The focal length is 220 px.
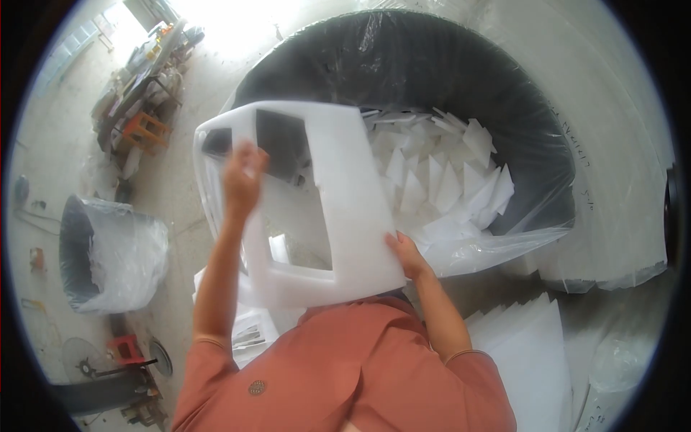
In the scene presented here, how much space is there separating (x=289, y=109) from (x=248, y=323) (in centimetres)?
95.7

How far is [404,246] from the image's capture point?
0.470 metres

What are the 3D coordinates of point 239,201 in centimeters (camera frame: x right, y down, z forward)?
(-16.2, -2.4, 31.9)

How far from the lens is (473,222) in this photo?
32.52 inches

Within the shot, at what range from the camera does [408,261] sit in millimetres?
459

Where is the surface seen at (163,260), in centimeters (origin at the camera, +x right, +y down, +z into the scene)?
(-157.5, 38.0, 144.5)

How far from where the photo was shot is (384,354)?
0.786ft

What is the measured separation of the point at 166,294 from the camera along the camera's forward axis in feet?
4.670

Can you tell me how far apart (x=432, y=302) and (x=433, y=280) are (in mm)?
50

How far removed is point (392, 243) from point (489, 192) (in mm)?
602

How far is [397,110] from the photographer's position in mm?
1024

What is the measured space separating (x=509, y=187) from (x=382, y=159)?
21.90 inches

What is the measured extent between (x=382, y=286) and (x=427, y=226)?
0.454m

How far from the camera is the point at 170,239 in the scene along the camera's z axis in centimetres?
153.4

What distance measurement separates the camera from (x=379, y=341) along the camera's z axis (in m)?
0.268

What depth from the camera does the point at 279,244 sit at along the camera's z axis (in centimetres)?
130.2

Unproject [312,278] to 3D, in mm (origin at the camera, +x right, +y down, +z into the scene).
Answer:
(-60, 123, 429)
